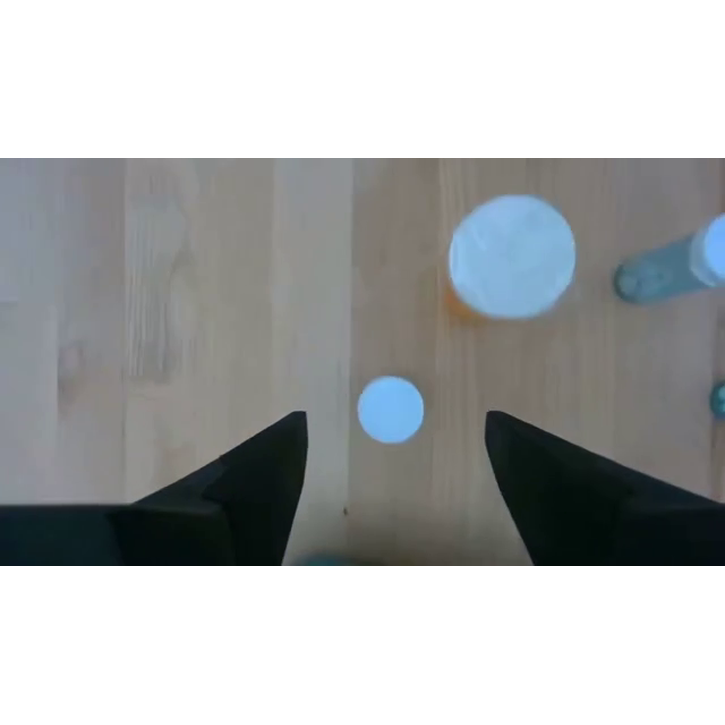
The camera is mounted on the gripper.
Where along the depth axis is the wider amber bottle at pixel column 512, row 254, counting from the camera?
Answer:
Approx. 13.1 centimeters
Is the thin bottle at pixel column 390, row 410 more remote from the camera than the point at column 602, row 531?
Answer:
Yes
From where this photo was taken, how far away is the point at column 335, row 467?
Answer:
Approx. 20.9 centimeters
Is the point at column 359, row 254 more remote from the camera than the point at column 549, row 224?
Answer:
Yes
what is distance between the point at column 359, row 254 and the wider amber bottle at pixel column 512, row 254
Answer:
Approx. 9.5 centimeters
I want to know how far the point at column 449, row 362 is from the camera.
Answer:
Approx. 20.0 centimeters
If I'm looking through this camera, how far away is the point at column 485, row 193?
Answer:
Approx. 19.6 centimeters
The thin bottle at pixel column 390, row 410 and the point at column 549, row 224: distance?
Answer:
Approx. 8.9 centimeters
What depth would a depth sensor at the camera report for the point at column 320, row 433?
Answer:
Approx. 20.9 centimeters
